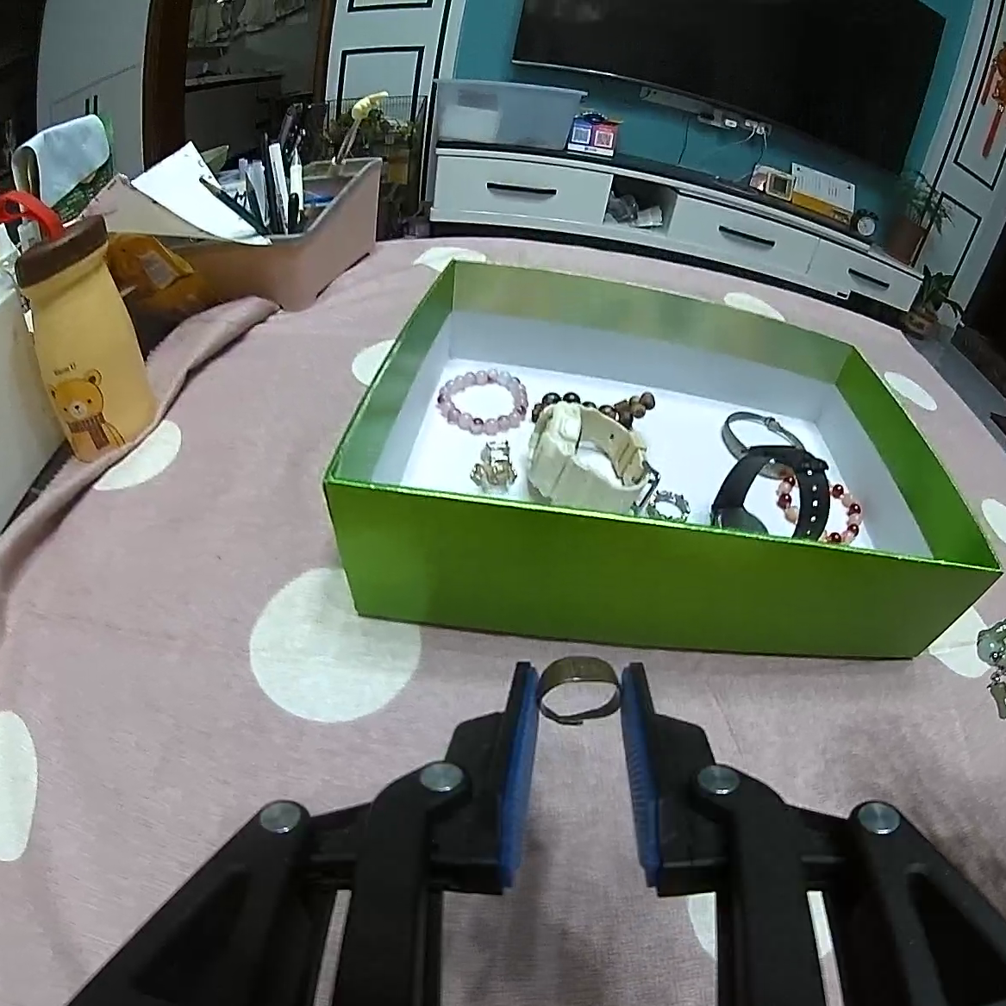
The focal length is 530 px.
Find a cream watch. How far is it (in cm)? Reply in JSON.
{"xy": [559, 477], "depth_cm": 23.5}
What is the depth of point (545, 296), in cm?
29.5
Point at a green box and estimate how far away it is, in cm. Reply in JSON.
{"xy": [445, 559], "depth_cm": 16.6}
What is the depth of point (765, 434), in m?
0.337
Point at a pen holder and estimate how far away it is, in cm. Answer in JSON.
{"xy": [286, 271], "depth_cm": 32.9}
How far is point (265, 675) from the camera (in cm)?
17.4
